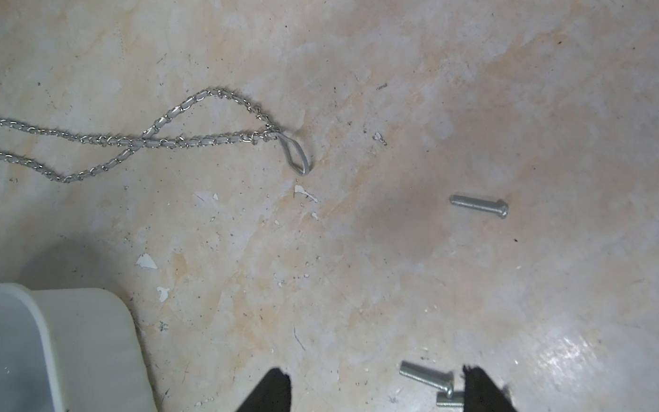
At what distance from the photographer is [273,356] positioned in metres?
0.227

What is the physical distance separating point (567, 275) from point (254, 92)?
0.794 ft

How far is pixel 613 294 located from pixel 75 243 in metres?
0.401

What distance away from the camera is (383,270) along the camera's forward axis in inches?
8.10

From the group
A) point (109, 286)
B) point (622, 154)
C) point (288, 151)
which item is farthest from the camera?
point (109, 286)

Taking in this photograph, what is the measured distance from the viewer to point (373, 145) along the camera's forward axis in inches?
8.50

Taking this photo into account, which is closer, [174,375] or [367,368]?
[367,368]

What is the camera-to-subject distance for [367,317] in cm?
20.6

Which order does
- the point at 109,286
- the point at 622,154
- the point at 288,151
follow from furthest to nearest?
the point at 109,286, the point at 288,151, the point at 622,154

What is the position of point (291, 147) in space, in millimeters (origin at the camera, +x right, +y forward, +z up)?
(-27, 238, 40)

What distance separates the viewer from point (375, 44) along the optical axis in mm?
222

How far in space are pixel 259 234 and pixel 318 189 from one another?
2.14 inches

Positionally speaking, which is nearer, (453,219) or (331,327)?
(453,219)

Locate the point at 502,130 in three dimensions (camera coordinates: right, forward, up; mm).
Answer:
(109, 188, 44)

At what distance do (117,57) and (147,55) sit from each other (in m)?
0.034

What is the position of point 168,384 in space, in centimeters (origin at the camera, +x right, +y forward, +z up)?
(-12.0, 25.4, -12.6)

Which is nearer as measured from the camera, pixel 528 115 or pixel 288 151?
pixel 528 115

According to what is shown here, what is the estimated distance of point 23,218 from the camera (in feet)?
1.067

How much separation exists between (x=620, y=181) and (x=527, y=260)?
0.066 meters

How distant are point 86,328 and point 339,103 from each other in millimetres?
220

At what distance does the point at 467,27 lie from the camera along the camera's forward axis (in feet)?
0.661

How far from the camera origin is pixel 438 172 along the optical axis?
0.199m

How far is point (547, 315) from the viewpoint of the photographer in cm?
17.1
